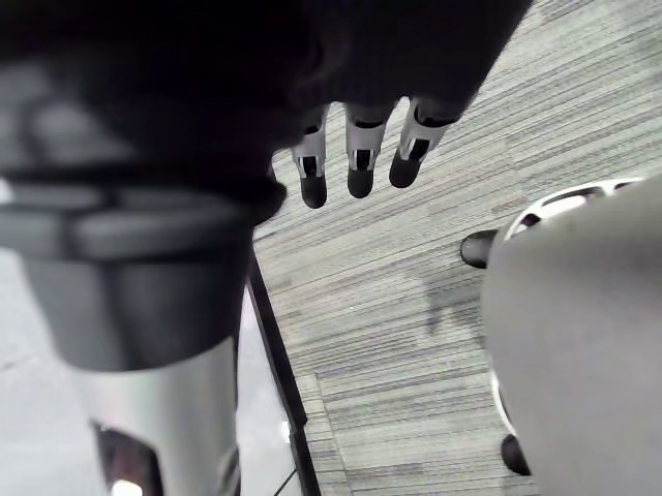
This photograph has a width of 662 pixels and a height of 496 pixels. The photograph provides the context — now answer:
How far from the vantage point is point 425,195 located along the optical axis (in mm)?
599

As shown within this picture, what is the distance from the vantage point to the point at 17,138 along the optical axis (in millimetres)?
44

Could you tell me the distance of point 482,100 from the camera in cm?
55.6

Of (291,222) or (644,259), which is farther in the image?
(291,222)

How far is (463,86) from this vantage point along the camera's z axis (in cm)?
8.3

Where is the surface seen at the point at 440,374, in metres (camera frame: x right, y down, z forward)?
(0.220, 0.217, 0.590)

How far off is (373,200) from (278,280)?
288 mm

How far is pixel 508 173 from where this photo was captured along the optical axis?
1.777ft

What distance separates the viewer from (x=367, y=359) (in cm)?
65.0

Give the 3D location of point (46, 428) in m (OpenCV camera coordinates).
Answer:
(-0.296, 0.181, 0.328)

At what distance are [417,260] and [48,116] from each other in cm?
60.6

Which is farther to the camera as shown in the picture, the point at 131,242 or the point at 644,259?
the point at 644,259

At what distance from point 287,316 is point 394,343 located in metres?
0.253

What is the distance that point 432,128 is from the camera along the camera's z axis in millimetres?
128

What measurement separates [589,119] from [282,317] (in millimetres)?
674

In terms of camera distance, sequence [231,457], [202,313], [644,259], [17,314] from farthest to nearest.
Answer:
[17,314] > [644,259] > [231,457] > [202,313]

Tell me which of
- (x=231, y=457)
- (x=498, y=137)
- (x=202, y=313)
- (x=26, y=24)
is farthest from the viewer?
(x=498, y=137)

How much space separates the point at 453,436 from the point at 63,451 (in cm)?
59.2

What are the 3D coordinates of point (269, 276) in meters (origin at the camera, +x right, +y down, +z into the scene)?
(-0.130, 0.041, 0.752)

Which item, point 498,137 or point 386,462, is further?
point 386,462

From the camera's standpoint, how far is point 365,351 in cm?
65.1

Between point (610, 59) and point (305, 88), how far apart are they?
67.7cm

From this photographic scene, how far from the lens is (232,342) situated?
7.0 centimetres
